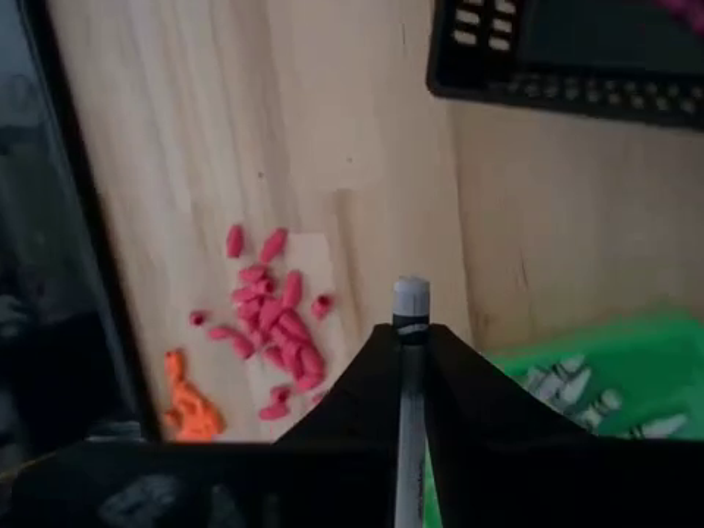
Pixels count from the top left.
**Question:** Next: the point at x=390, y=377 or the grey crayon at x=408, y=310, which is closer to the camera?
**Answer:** The point at x=390, y=377.

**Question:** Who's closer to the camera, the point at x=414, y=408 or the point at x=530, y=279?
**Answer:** The point at x=414, y=408.

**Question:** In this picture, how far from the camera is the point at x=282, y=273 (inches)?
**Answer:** Roughly 13.1 in.

